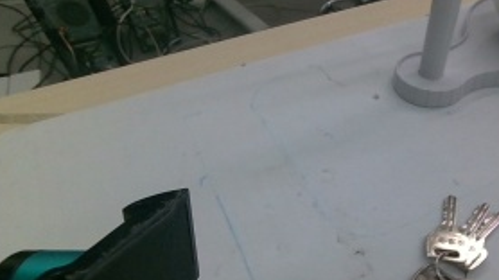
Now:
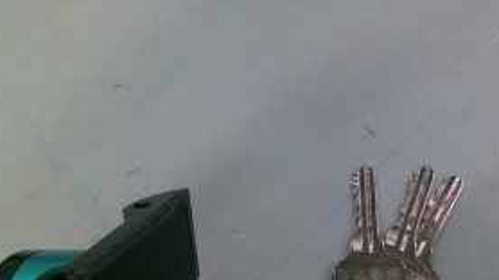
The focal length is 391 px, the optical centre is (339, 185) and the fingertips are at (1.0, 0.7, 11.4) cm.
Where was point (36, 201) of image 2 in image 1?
[273, 172]
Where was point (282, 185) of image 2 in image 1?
[405, 194]
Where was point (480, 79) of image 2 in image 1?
out of view
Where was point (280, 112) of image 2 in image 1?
[409, 164]
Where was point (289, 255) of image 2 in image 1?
[403, 225]
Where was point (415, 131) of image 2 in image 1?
[481, 188]
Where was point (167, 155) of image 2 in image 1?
[346, 168]
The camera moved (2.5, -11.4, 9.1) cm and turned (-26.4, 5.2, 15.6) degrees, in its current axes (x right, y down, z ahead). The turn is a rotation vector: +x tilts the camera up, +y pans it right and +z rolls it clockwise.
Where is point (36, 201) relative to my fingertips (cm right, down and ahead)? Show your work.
In image 1: (273, 172)
Lens distortion: small
Without the rotation = (273, 172) rotated by (26.4, -5.2, -15.6) degrees = (197, 2)
Parallax in y = 2 - 201 = -199 px
Pixels from centre = 2 - 185 = -183 px
Depth = (focal length × move down - pixels from centre × move ahead) / parallax = (391 × (-11.4) - (-183) × 9.1) / (-199) = (-4457.4 - (-1665.3)) / (-199) = -2792.1 / (-199) = 14.0 cm
Right of the camera ≈ -11.0 cm
Down from the camera ≈ 0.6 cm
Offset = (right, down, depth) - fingertips = (-11.0, 0.6, 14.0) - (1.0, 0.7, 11.4) = (-12.0, -0.1, 2.6) cm
Would the fingertips close on that exact spot? no
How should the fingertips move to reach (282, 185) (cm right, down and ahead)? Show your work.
In image 1: (405, 194)
Lens distortion: small
Without the rotation = (405, 194) rotated by (26.4, -5.2, -15.6) degrees = (348, -11)
Parallax in y = -11 - 185 = -196 px
Pixels from centre = -11 - 185 = -196 px
Depth = (focal length × move down - pixels from centre × move ahead) / parallax = (391 × (-11.4) - (-196) × 9.1) / (-196) = (-4457.4 - (-1783.6)) / (-196) = -2673.8 / (-196) = 13.6 cm
Right of the camera = (x - centre x) × depth / focal length = (282 - 339) × 13.6 / 391 = -2.0 cm
Down from the camera = (y - centre y) × depth / focal length = (185 - 185) × 13.6 / 391 = 0.0 cm
Offset = (right, down, depth) - fingertips = (-2.0, 0.0, 13.6) - (1.0, 0.7, 11.4) = (-3.0, -0.7, 2.2) cm
Would the fingertips close on that exact spot? no
